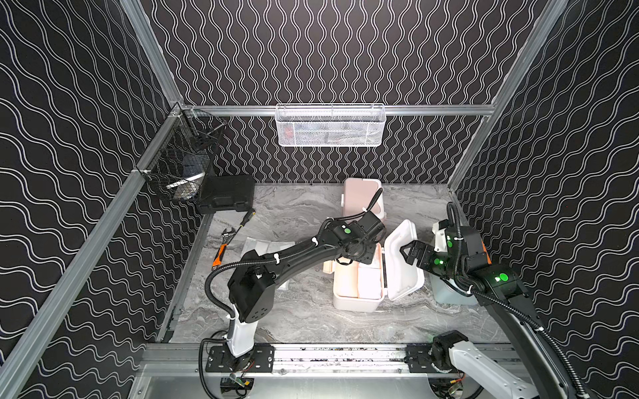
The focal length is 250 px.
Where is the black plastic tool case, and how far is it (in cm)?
(222, 194), 112.5 cm
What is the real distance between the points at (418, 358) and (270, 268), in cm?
58.4
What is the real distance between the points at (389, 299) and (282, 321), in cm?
36.3
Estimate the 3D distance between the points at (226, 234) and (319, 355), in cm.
58.6
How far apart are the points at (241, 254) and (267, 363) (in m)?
0.405
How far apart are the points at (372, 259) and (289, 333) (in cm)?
37.5
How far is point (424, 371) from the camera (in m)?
0.735
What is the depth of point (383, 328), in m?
0.822
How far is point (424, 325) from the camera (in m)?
0.825
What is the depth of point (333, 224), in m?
0.600
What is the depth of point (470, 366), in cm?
58.3
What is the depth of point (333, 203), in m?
1.162
